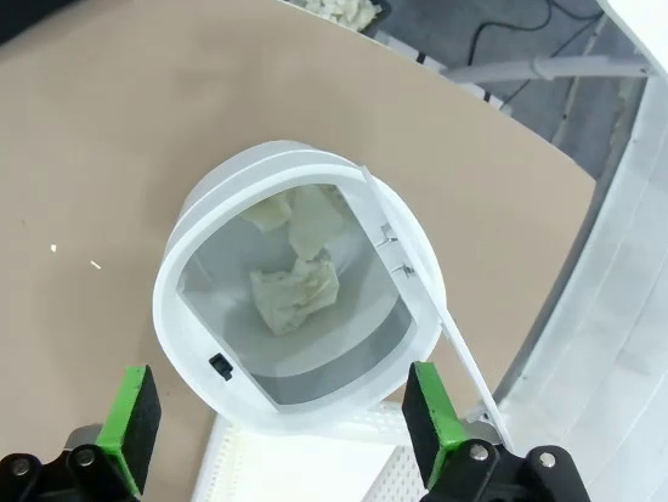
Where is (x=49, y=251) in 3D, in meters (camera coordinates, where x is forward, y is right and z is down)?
(0.284, -0.213, -0.002)

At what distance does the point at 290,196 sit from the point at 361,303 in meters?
0.086

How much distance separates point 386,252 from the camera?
212 millimetres

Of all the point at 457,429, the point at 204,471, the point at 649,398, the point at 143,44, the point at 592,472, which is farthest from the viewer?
the point at 592,472

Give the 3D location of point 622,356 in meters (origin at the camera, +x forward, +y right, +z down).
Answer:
(1.192, 0.940, 0.331)

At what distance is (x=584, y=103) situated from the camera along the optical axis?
1.359 metres

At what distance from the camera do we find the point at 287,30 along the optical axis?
0.281 m

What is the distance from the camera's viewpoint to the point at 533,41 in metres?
1.246

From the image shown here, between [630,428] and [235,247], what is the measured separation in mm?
1372

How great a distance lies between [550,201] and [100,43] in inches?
15.55

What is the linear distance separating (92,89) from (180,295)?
0.577 ft

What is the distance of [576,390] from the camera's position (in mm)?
1298

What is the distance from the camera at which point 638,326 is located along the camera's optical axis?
1.175m

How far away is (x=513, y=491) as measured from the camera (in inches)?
3.44

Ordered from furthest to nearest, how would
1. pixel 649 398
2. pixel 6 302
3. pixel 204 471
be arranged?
pixel 649 398, pixel 204 471, pixel 6 302

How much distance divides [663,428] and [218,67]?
1.430m

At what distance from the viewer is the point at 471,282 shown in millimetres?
383

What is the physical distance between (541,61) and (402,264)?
83.0cm

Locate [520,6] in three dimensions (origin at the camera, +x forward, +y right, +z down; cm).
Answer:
(119.7, 60.8, -79.8)

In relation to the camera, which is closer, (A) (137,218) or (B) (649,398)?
(A) (137,218)

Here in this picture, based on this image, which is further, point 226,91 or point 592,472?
point 592,472

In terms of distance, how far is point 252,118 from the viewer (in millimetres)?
294

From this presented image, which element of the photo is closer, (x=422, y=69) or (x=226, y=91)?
(x=226, y=91)
